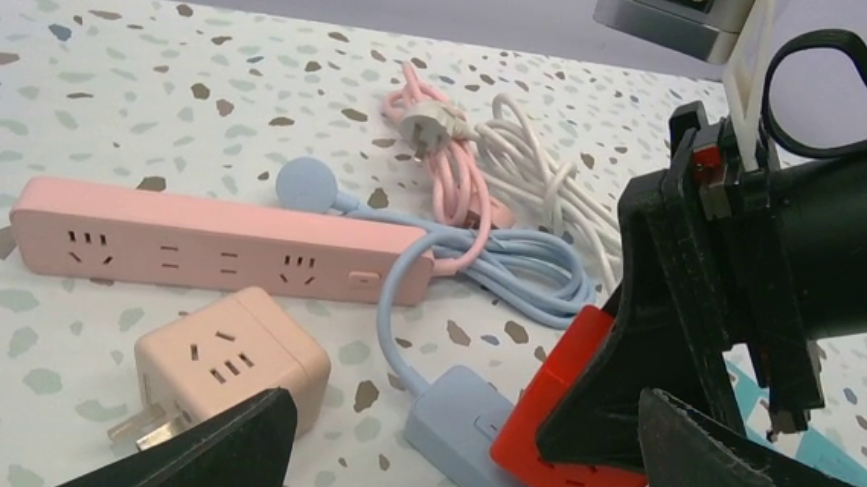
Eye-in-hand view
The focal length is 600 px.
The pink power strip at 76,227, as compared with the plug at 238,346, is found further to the left in the image.
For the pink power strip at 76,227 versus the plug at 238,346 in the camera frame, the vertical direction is up.
